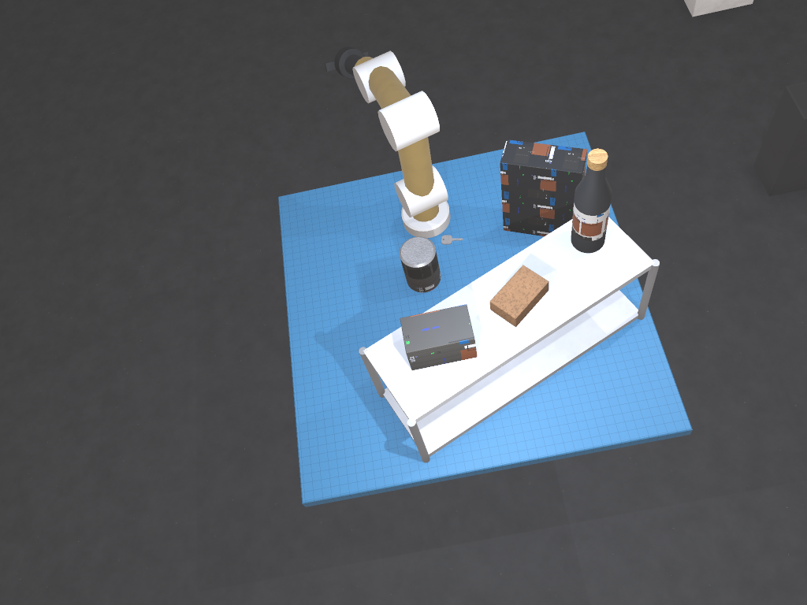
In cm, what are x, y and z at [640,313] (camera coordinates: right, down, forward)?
(46.3, 2.1, 146.0)

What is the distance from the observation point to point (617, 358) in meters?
1.449

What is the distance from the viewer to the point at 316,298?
161.7cm

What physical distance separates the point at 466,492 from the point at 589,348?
0.748 m

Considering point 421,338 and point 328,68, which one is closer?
point 421,338

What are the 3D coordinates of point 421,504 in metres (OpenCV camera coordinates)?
(0.048, 0.552, 2.040)

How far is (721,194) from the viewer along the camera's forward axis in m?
2.377

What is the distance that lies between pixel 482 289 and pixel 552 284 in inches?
4.80

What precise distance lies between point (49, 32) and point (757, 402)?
124.58 inches

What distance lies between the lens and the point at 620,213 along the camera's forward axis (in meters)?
2.397

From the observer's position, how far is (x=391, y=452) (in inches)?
56.06

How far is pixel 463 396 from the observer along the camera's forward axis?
1.442 meters

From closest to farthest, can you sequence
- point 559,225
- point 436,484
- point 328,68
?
1. point 559,225
2. point 328,68
3. point 436,484

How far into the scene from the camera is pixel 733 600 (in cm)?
181.6

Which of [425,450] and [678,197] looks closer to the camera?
[425,450]

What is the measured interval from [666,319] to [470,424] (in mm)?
1033

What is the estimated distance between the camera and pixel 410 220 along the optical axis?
5.372 feet
